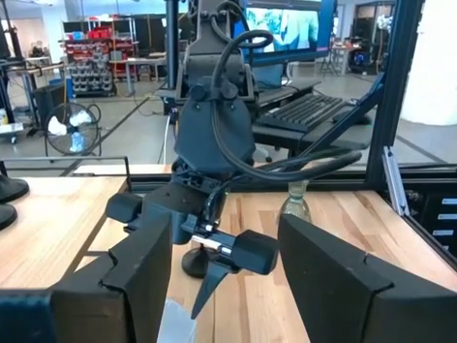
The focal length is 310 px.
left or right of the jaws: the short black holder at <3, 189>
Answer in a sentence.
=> The lateral correction needed for the short black holder at <3, 189> is to the left.
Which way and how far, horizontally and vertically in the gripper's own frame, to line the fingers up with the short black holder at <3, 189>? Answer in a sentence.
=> The sideways and vertical offset from the gripper's axis to the short black holder at <3, 189> is 27.2 centimeters to the left and 10.9 centimeters down.
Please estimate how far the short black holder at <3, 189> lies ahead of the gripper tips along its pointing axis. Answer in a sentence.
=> To be level with the short black holder at <3, 189>, the gripper must still advance 28.5 centimeters.
